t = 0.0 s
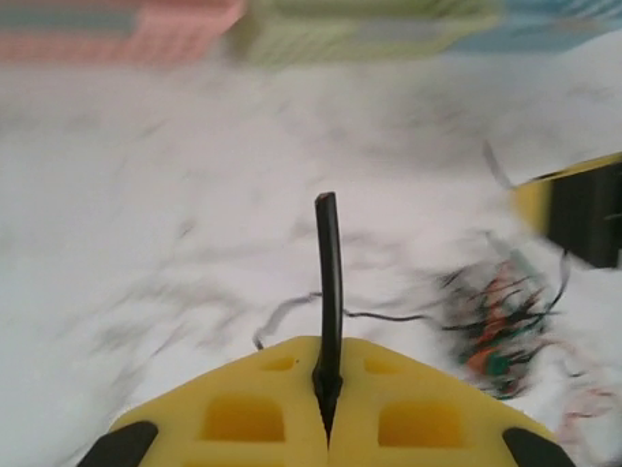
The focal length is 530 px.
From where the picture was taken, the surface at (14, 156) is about 330mm away.
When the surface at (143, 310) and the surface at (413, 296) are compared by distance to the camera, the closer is the surface at (143, 310).
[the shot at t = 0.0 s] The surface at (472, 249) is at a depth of 469mm.
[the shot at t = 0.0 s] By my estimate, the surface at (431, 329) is 435mm from the camera.
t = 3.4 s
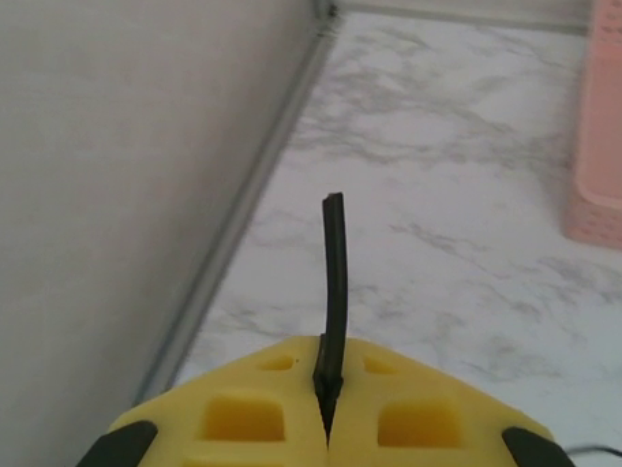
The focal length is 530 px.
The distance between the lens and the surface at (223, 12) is 530mm.
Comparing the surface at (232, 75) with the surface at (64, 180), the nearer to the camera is the surface at (64, 180).
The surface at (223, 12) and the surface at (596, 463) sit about 514mm from each other.
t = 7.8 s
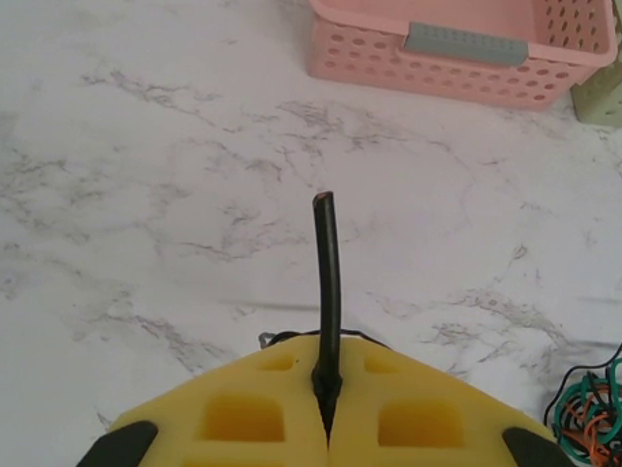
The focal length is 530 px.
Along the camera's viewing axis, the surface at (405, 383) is 76mm out.
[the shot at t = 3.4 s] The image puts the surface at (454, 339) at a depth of 458mm.
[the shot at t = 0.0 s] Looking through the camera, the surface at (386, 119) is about 456mm away.
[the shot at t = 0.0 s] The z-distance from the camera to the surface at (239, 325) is 370mm.
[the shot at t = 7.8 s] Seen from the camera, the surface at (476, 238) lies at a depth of 373mm.
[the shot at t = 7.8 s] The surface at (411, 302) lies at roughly 352mm from the camera.
